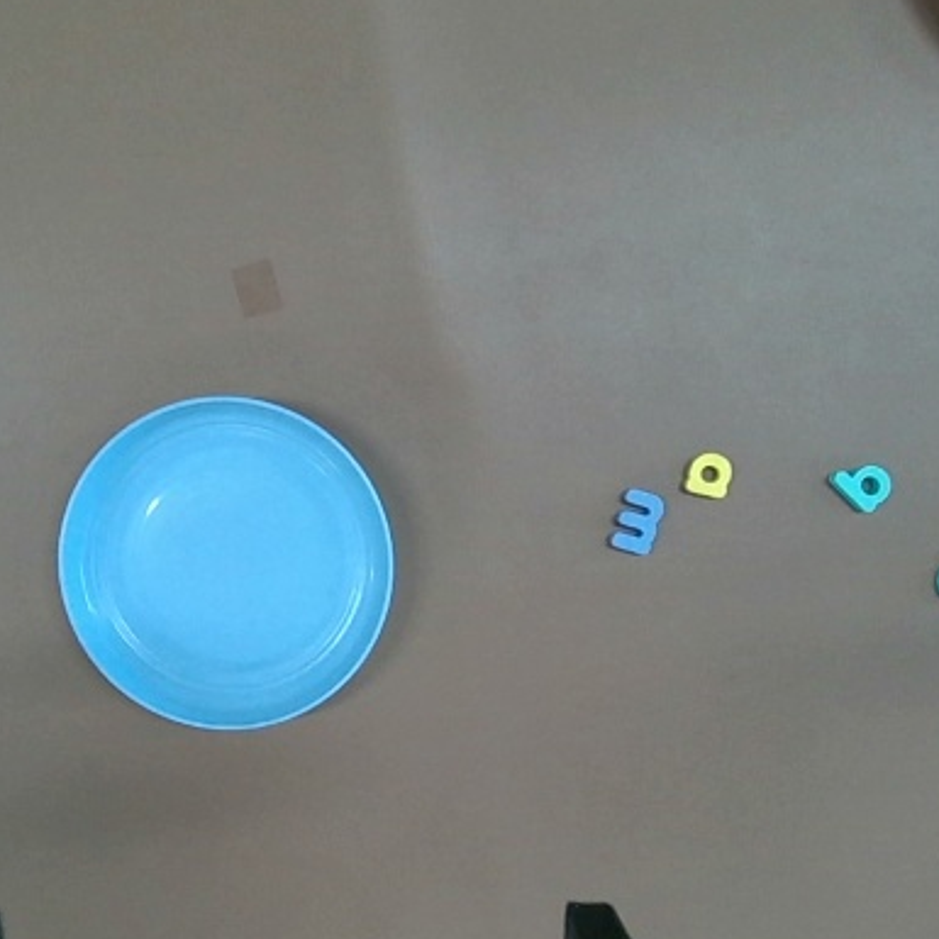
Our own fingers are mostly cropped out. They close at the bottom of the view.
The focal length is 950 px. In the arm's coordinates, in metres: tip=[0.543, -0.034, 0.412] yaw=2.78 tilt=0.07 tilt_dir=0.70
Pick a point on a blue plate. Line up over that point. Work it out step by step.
Blue plate: pixel (225, 532)
Where the gripper would land: (355, 567)
Gap right in the image ≈ -0.078 m
Gap up in the image ≈ 0.023 m
Image right, in the arm's axes = (cos(yaw), sin(yaw)) = (cos(2.78), sin(2.78)) = (-0.935, 0.354)
Image up, in the arm's axes = (-sin(yaw), cos(yaw)) = (-0.354, -0.935)
Move = gap right × image right + gap up × image up = -0.078 × (-0.935, 0.354) + 0.023 × (-0.354, -0.935) = (0.065, -0.049) m
Target = tip + move = (0.543, -0.034) + (0.065, -0.049) = (0.608, -0.083) m
Distance to move = √(0.065² + (-0.049)²) = 0.081 m
Lined up already (within 0.02 m)? 0.081 ≥ 0.02, so no
